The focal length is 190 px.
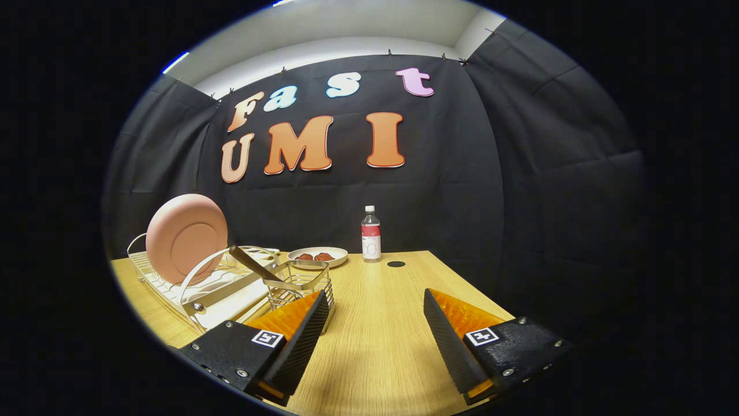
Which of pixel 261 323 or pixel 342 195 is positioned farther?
pixel 342 195

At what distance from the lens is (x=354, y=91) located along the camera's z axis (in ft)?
2.50

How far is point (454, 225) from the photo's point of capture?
759mm

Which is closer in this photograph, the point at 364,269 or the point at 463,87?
the point at 364,269

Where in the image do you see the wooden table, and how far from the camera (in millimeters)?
(381, 346), 179 millimeters

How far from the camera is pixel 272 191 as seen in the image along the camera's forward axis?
2.582ft

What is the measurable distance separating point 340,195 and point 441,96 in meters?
0.78

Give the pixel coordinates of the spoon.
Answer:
[248, 262]

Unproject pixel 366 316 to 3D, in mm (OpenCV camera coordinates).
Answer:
(-11, 186, 261)

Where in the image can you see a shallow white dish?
(339, 257)

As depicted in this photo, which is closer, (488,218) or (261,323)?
(261,323)

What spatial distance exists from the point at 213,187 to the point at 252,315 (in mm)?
1045

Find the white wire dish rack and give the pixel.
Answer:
[202, 289]

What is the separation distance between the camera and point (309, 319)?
98 mm

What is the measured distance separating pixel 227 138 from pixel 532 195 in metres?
1.61

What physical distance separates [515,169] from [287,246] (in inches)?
43.09

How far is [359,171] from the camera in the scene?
30.38 inches

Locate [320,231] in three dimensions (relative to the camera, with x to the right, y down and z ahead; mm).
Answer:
(-227, 81, 785)

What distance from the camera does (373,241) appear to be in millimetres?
591

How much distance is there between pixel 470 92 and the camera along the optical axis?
2.297ft

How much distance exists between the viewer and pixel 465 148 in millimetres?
731
